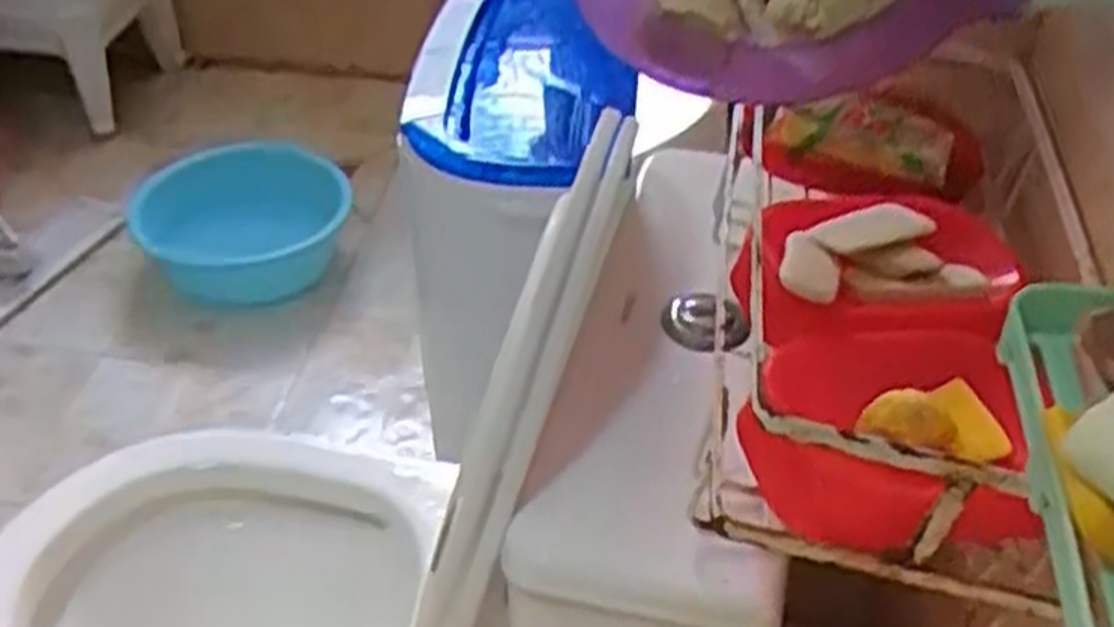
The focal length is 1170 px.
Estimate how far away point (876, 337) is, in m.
0.47
